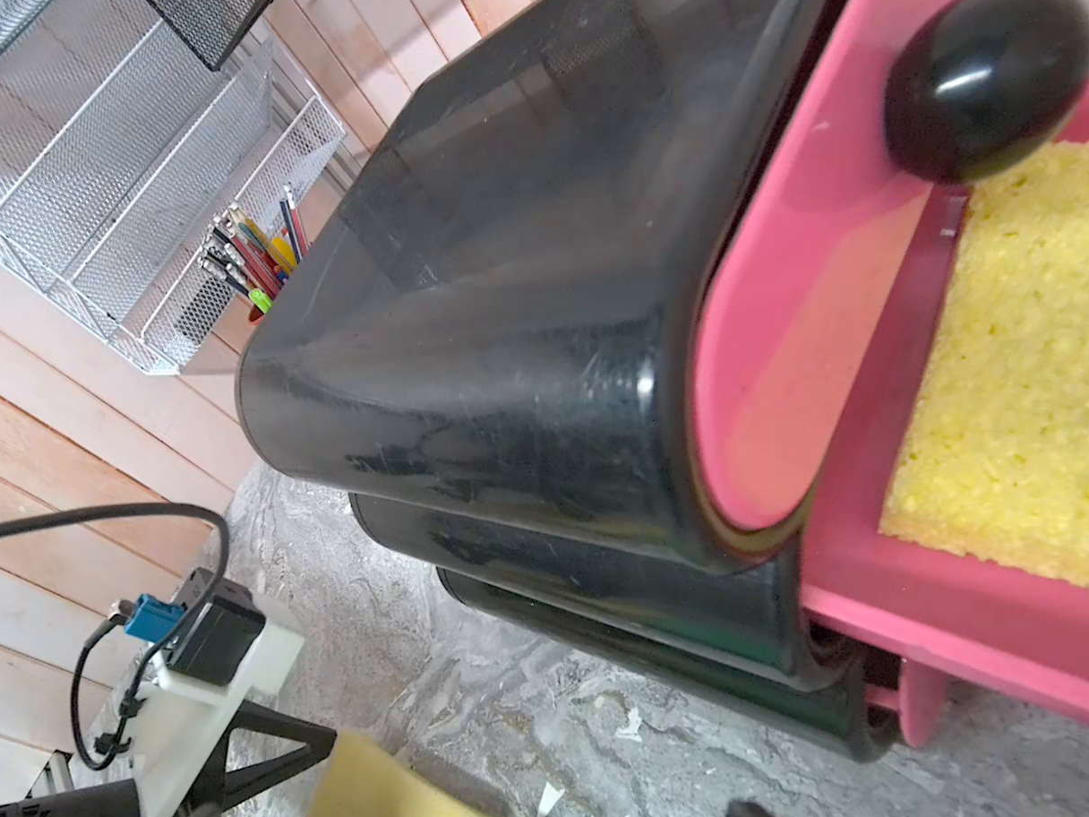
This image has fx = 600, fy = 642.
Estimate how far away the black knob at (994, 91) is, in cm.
10.8
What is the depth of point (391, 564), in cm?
44.9
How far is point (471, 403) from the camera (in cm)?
12.3
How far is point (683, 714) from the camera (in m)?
0.249
